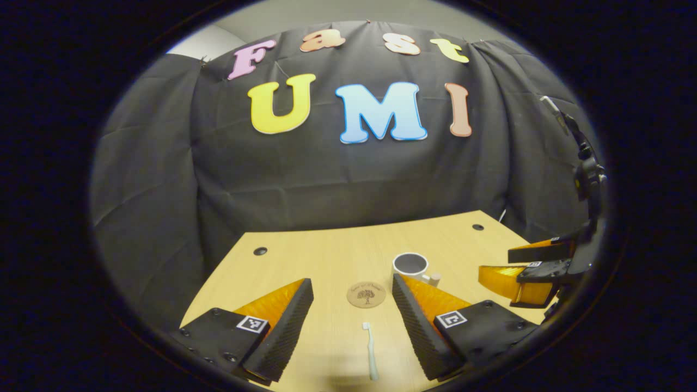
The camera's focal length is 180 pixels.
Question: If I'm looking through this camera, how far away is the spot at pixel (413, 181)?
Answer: Around 782mm

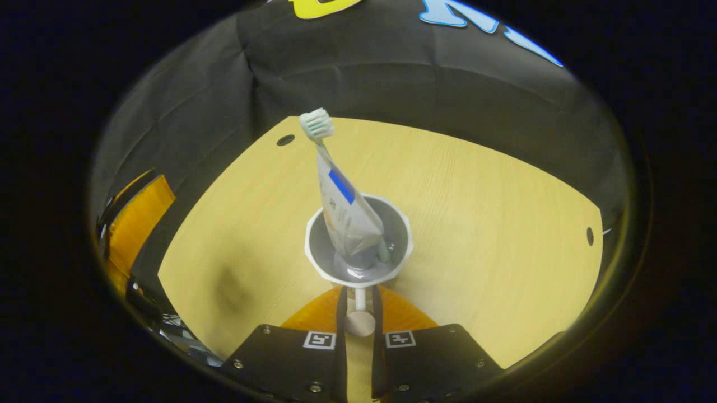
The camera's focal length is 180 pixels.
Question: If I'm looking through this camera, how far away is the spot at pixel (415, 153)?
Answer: Around 317mm

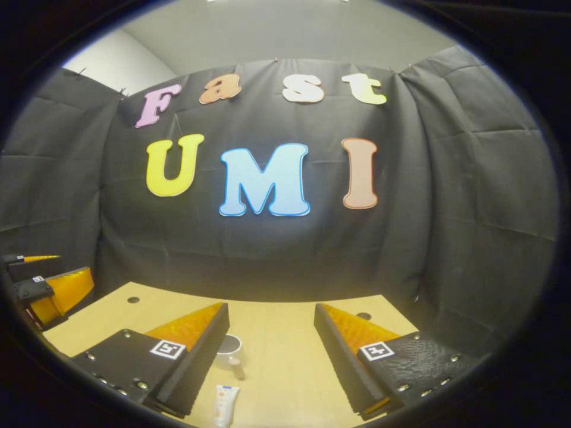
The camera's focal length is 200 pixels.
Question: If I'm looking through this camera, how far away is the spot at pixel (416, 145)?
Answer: Around 700mm

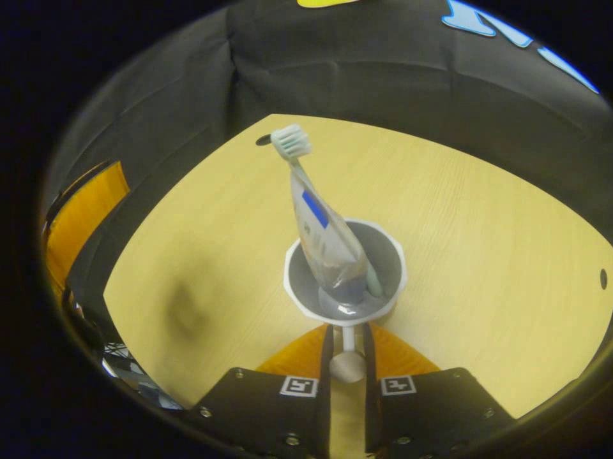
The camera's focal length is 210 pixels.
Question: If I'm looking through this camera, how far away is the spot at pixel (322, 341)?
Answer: Around 111mm

